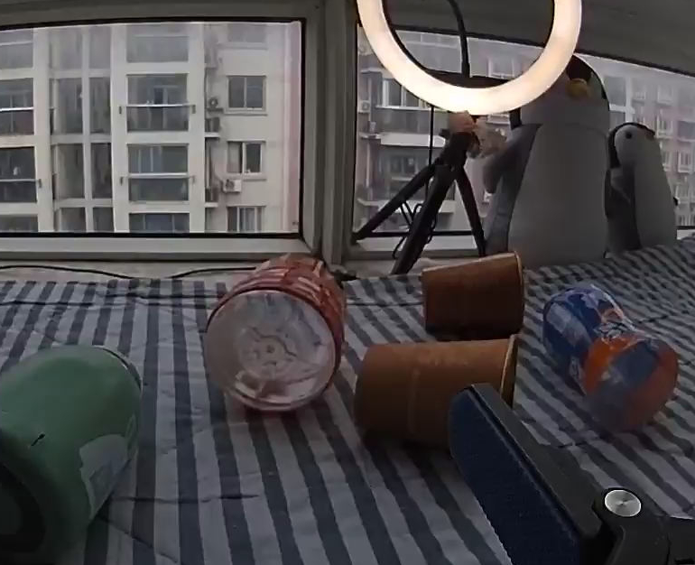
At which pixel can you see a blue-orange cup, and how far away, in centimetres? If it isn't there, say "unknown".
611,356, 31.3 centimeters
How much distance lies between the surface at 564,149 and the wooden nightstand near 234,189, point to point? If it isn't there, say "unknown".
unknown
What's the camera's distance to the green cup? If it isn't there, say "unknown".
approximately 18.0 centimeters
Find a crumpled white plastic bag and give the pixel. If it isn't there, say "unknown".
unknown
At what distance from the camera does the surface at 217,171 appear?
approximately 67.7 centimeters
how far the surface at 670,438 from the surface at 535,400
approximately 10.2 centimeters
